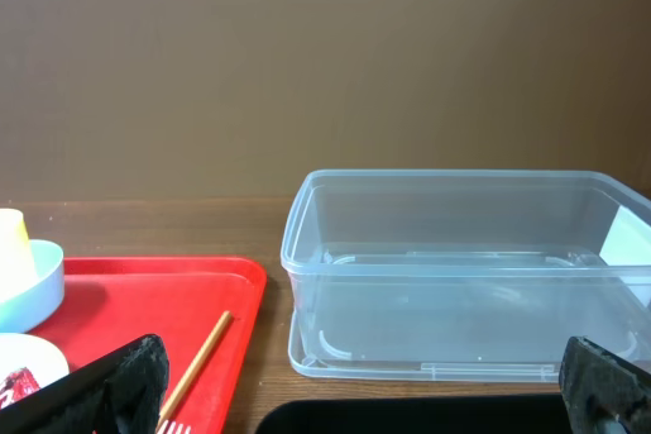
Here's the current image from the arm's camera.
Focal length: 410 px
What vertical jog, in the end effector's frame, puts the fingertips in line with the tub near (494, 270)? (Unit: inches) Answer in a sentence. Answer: The TCP, moving up or down in gripper coordinates to center on the tub near (494, 270), needs to go 3.2 inches down.
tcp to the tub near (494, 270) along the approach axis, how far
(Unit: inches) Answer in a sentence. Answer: The fingertips would draw even with the tub near (494, 270) after a forward move of 6.2 inches.
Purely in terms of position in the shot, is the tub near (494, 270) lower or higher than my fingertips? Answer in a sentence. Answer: In the shot, the tub near (494, 270) appears higher than the fingertips.
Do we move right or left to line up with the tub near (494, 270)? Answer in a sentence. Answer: Relative to the gripper, the tub near (494, 270) is on the right.
